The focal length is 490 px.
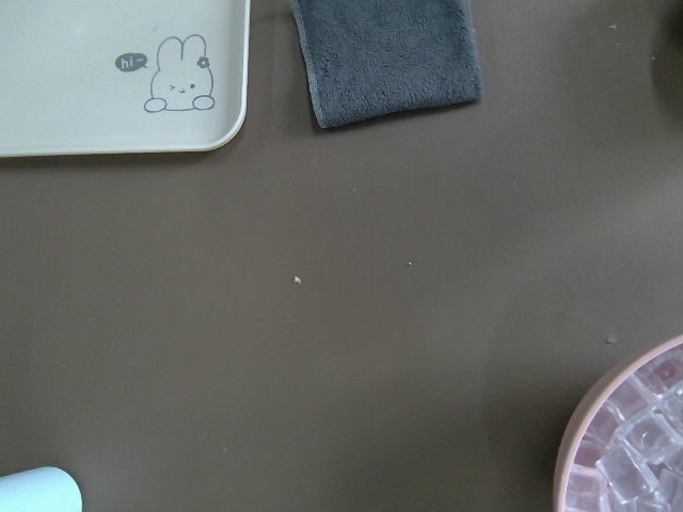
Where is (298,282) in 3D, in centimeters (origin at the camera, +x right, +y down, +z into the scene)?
(-3.3, 2.1, 36.7)

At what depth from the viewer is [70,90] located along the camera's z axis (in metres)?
0.411

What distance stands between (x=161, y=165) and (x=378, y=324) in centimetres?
21.2

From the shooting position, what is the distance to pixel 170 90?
0.396m

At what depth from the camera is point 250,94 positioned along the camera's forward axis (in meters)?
0.386

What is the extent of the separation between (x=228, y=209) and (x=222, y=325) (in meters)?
0.089

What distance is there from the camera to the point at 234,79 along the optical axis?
385mm

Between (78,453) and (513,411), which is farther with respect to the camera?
(78,453)

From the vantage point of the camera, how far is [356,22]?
14.46 inches

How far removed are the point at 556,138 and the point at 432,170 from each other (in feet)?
0.288

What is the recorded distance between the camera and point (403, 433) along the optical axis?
13.59 inches

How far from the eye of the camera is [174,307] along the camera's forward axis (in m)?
0.380

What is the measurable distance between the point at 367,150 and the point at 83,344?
26.9 centimetres

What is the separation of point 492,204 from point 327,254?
0.124 metres

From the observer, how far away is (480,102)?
35.6 centimetres

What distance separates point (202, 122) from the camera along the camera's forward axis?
1.273ft

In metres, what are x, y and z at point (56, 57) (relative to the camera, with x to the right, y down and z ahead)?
(-0.243, -0.167, 0.417)

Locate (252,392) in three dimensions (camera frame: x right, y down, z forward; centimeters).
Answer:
(-6.7, 10.2, 36.5)

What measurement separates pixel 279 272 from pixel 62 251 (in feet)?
0.601

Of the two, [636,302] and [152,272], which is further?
[152,272]

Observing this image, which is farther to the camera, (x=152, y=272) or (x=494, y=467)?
(x=152, y=272)
